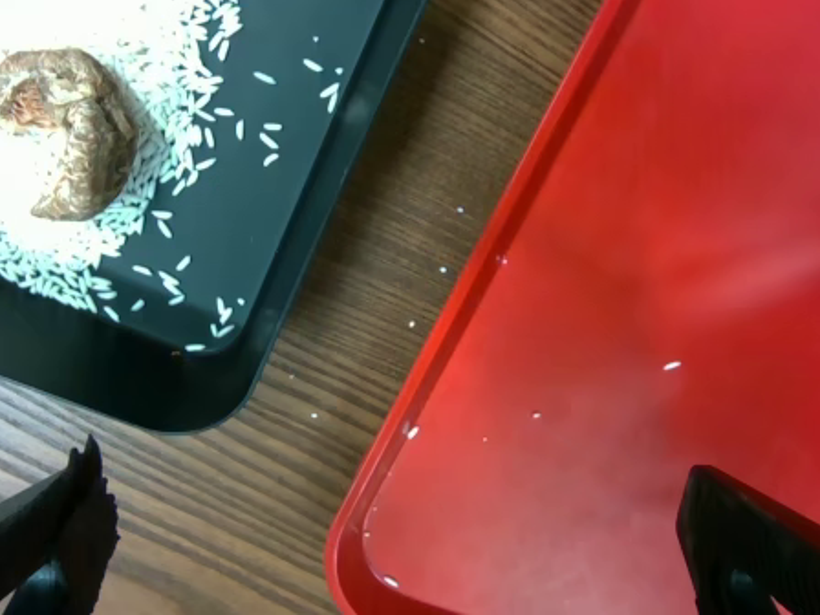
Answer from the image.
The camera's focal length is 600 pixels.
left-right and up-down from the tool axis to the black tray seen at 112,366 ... 9.0 cm to the left and 3.4 cm down
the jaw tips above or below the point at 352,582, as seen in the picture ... above
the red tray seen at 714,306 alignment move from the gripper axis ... 12.2 cm to the right and 3.3 cm down
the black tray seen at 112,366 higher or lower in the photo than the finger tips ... higher
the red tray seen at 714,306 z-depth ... 22.4 cm
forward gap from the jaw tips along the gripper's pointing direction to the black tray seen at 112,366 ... 8.8 cm
